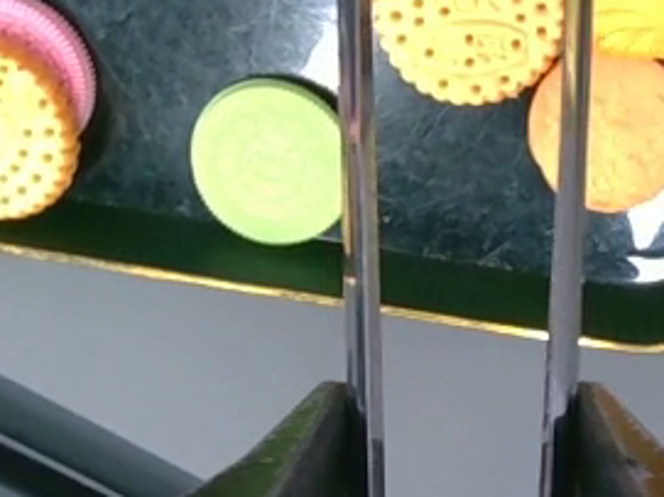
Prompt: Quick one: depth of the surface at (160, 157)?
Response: Around 0.277 m

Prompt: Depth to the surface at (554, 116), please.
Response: Around 0.238 m

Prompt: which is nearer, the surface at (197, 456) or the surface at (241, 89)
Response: The surface at (241, 89)

